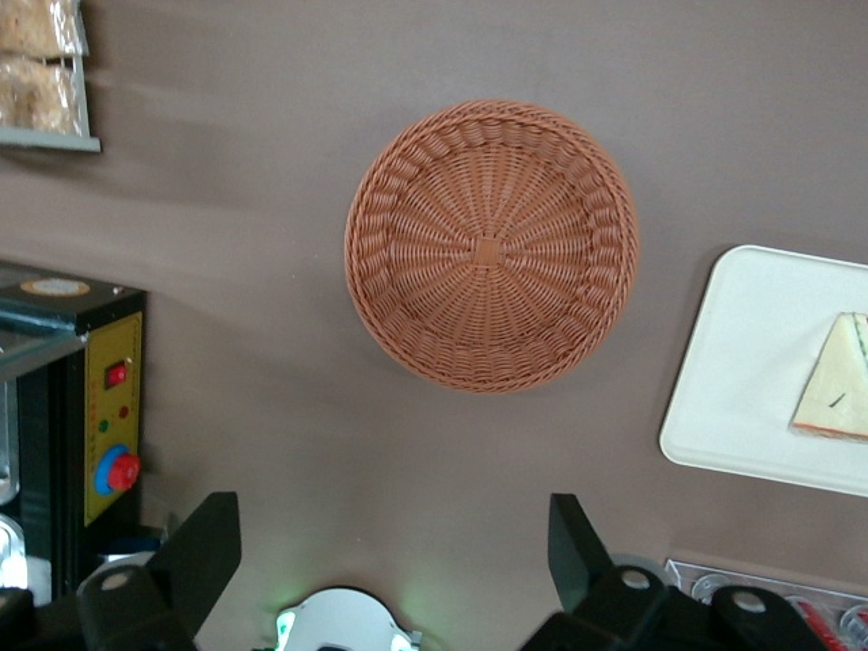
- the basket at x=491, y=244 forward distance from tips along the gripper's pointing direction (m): 0.415
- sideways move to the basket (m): 0.072 right
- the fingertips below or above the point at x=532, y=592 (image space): above
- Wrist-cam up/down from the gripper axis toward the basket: up
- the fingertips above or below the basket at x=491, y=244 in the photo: below
